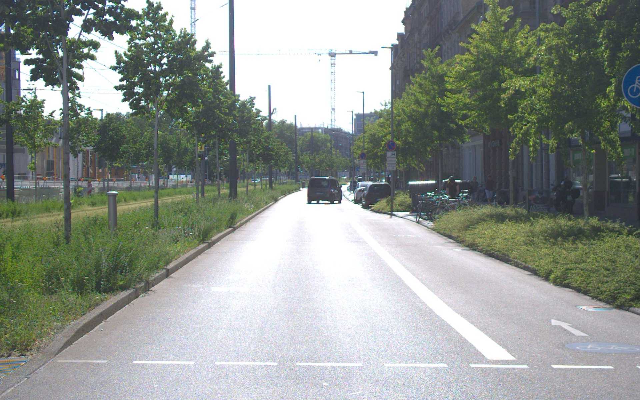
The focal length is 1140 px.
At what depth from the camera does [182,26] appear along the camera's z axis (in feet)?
88.3

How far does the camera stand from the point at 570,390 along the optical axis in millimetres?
8668

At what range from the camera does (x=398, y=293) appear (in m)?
16.0

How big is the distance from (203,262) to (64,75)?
5404 mm

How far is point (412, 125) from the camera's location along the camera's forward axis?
66.1 m

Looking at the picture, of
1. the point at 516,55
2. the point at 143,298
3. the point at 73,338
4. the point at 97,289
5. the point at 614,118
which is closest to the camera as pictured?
the point at 73,338

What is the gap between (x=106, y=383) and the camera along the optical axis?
28.3 ft

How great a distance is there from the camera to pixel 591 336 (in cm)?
1179

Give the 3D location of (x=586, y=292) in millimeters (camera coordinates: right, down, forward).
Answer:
(3978, 1424, 16920)

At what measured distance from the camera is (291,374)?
927 centimetres

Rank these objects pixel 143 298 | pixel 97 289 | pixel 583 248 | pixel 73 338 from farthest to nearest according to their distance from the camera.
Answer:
1. pixel 583 248
2. pixel 143 298
3. pixel 97 289
4. pixel 73 338

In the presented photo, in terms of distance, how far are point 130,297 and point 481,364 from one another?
5373 mm

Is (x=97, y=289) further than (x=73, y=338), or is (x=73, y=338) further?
(x=97, y=289)

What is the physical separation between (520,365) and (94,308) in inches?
198

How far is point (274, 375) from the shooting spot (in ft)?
29.8

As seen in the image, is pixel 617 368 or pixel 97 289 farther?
pixel 97 289

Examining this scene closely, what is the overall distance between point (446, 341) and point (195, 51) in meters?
16.3

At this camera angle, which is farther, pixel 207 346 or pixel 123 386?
pixel 207 346

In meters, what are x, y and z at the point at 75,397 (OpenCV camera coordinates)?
(-1.71, 1.41, 8.03)

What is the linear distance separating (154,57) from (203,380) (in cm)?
1802

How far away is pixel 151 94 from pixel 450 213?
1595 centimetres

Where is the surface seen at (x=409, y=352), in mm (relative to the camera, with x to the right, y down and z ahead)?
(837, 1418, 10392)

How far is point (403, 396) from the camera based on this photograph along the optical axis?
8298 mm
